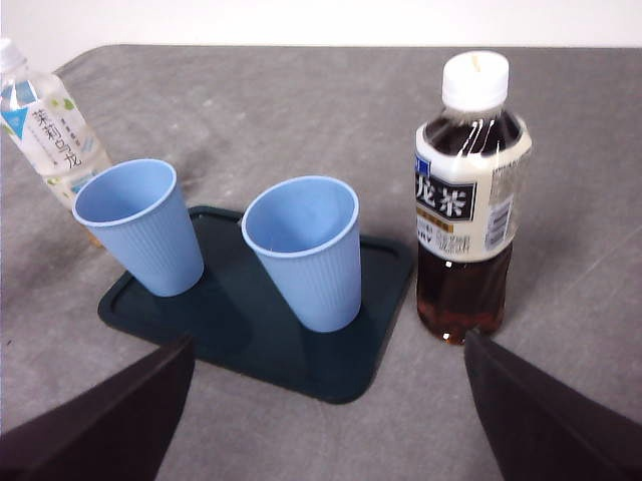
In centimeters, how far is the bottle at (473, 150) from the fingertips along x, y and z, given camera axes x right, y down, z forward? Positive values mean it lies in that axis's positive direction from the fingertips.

[7.0, -7.3, 9.9]

